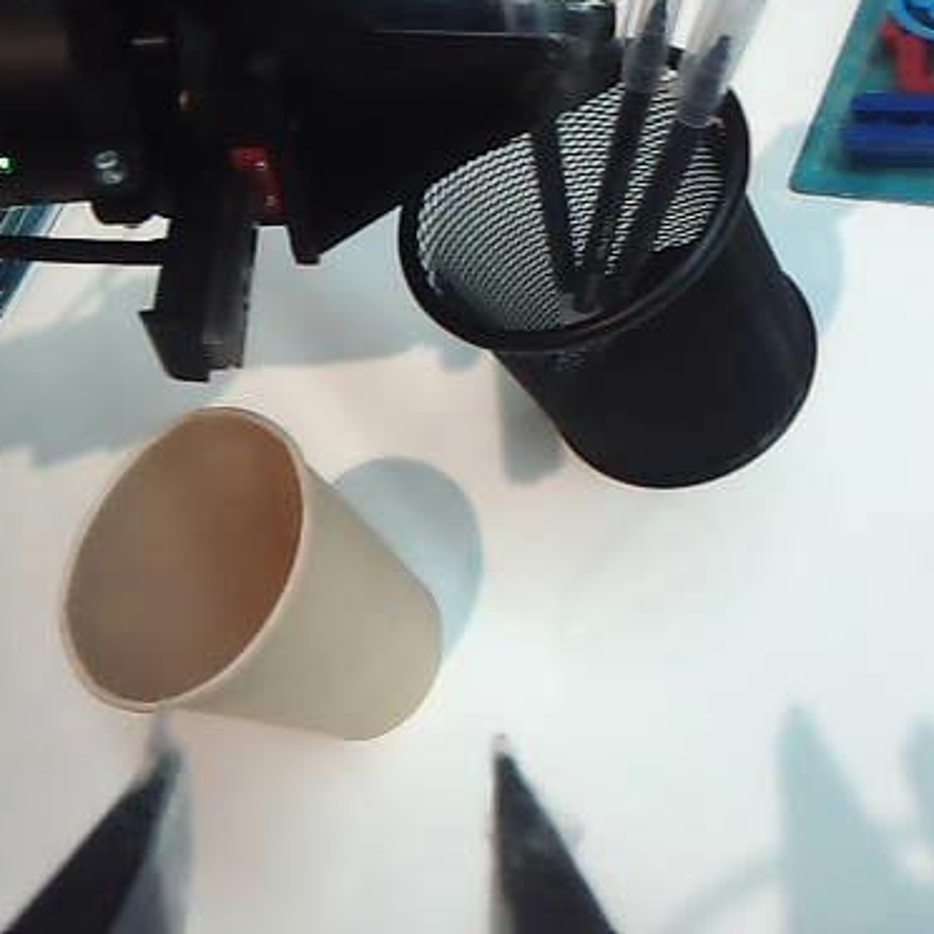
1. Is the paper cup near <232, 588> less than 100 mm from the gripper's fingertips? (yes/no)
no
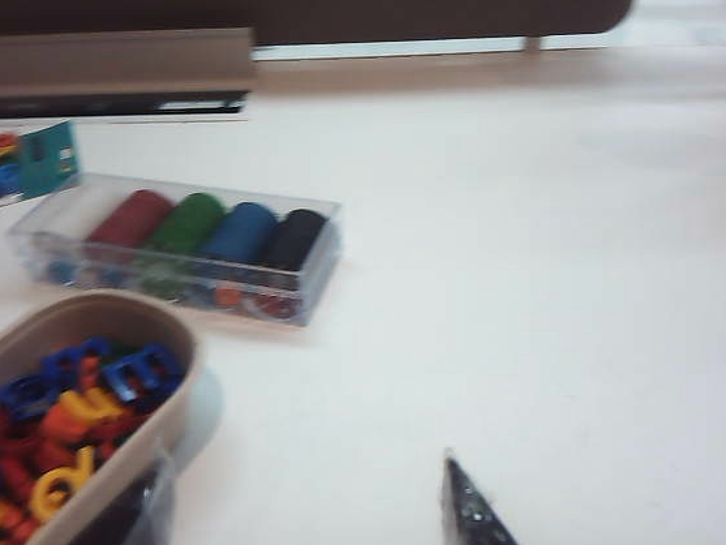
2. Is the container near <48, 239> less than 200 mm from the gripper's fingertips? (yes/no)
no
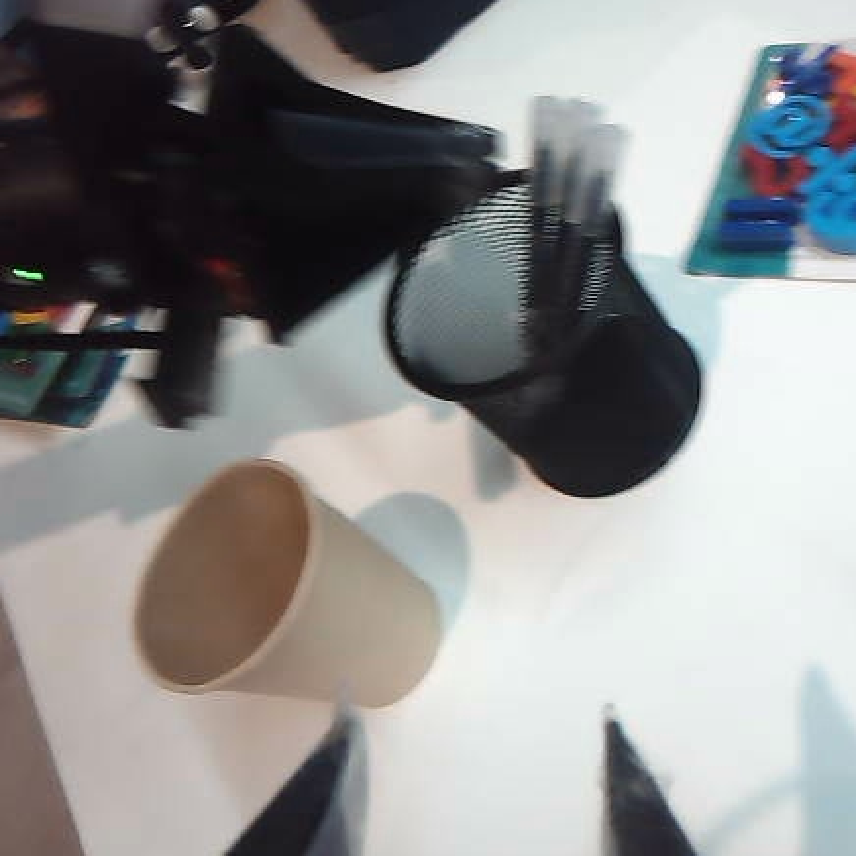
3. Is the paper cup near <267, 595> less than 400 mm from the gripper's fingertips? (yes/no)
yes
